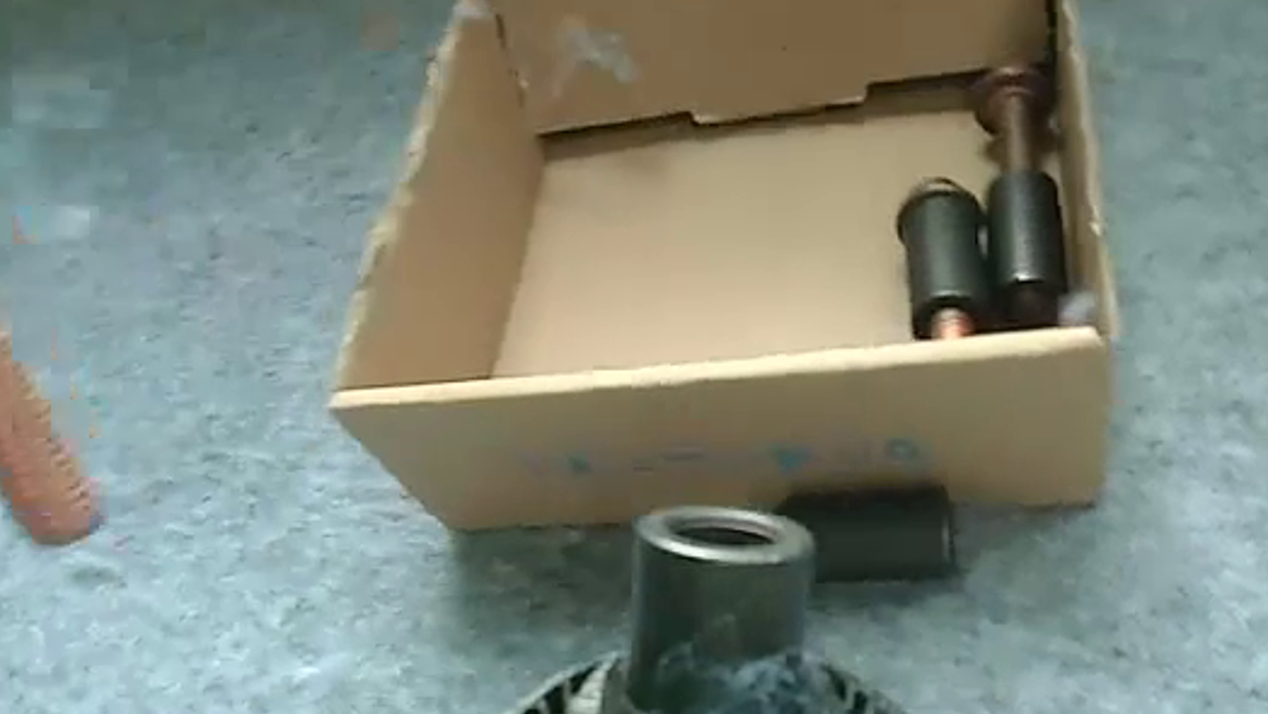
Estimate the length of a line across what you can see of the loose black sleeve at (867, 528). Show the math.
Actual span ≈ 1.8 cm
Edges: (865, 490), (872, 579)
Apparent span = sqrt((872 - 865)^2 + (579 - 490)^2) = 89 px
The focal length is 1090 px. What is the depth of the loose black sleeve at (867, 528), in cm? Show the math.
Distance = focal length * actual span / apparent span = 1090 * 1.8 / 89 = 22.0 cm
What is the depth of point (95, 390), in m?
0.324
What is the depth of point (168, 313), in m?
0.336
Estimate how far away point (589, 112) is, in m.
0.311
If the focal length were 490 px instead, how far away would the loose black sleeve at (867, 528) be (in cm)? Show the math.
Distance = focal length * actual span / apparent span = 490 * 1.8 / 89 = 9.9 cm
